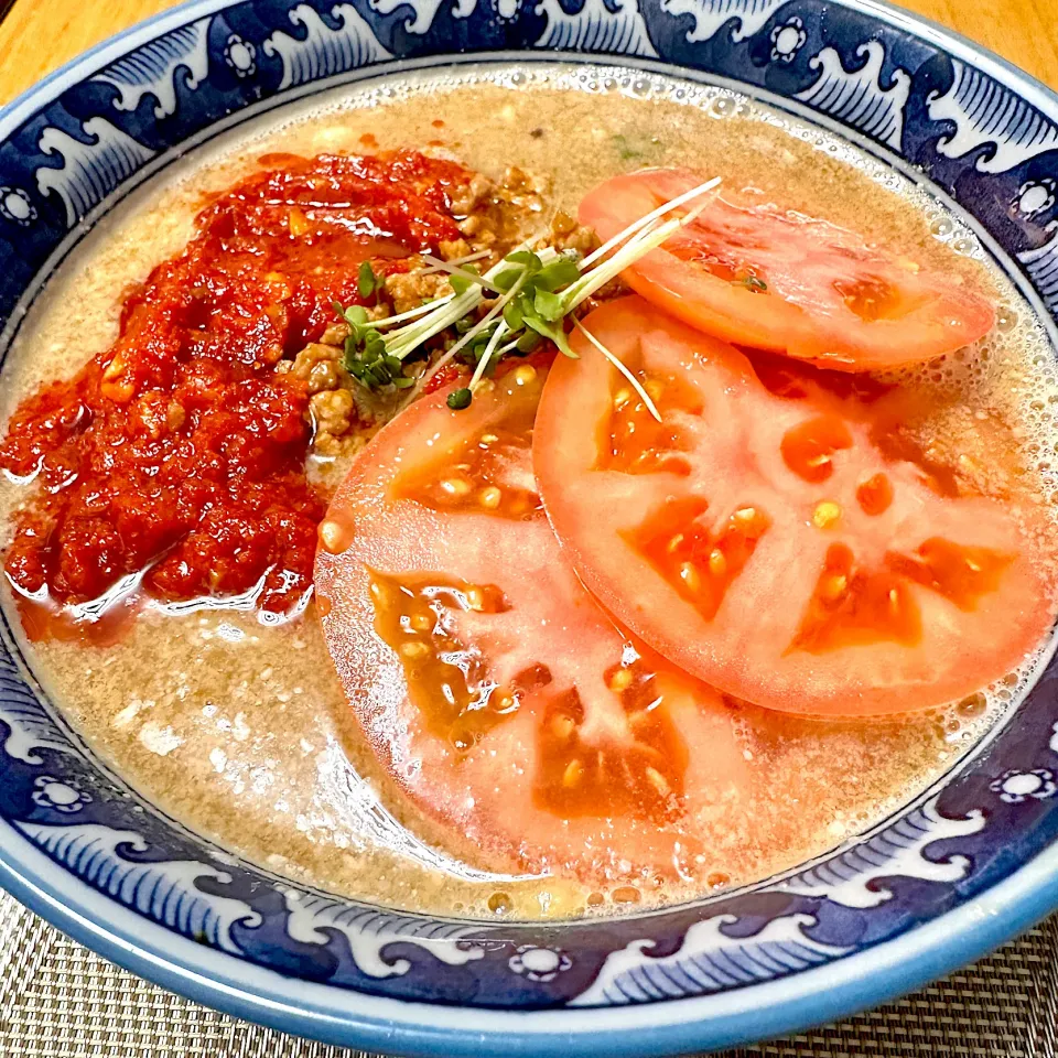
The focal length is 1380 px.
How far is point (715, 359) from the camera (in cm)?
21.1
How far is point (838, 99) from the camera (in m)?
0.26
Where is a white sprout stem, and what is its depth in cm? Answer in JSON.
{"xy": [459, 311], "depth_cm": 22.8}
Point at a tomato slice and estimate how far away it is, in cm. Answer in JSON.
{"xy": [509, 656], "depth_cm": 19.5}
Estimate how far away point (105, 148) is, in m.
0.25
